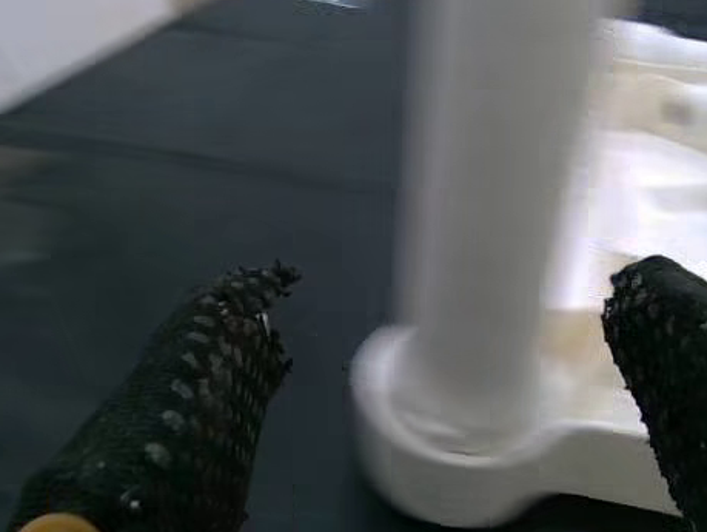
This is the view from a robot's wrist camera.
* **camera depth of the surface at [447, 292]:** 15.2cm
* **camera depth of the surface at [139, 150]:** 40.0cm
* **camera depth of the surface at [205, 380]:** 7.4cm
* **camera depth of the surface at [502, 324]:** 15.3cm
